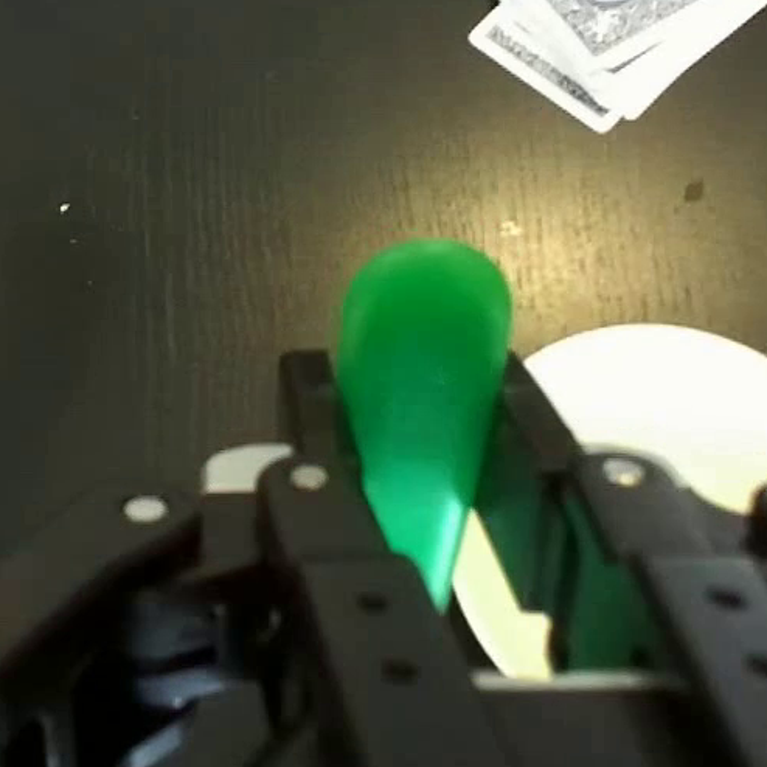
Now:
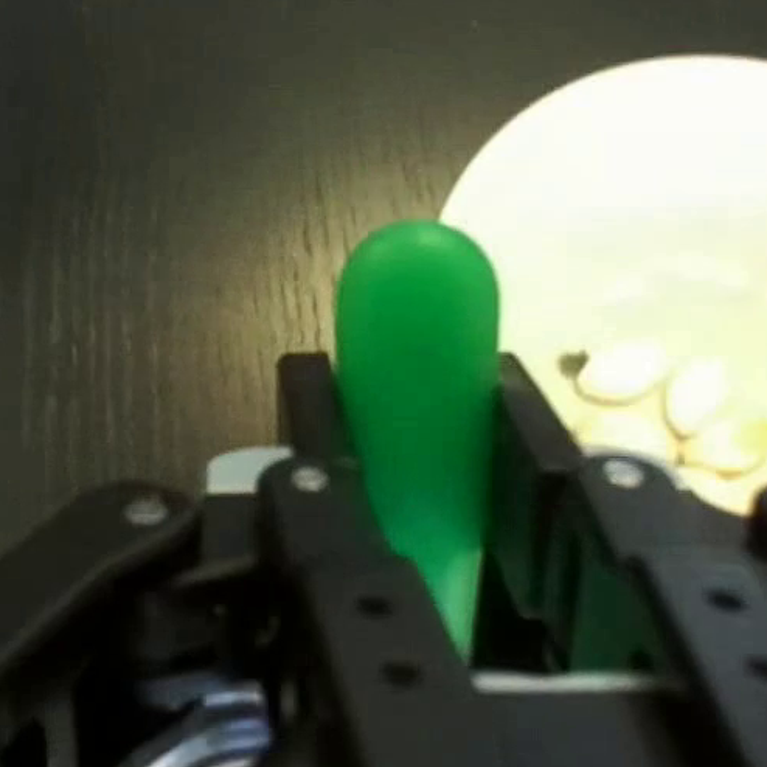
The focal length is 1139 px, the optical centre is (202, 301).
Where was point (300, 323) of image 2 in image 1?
hidden
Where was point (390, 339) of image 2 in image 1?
moved
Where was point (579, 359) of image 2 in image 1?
hidden
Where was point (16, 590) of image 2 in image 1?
on the gripper
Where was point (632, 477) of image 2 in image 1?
on the gripper
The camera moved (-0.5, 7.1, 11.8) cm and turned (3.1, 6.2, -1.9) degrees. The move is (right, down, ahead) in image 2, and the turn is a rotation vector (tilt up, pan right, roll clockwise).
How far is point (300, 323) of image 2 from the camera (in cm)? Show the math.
Match in image 1: hidden, so can't triangulate
Estimated depth ~ 25.9 cm
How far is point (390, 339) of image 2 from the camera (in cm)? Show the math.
Match in image 1: it moved, so can't triangulate
Estimated depth ~ 14.7 cm
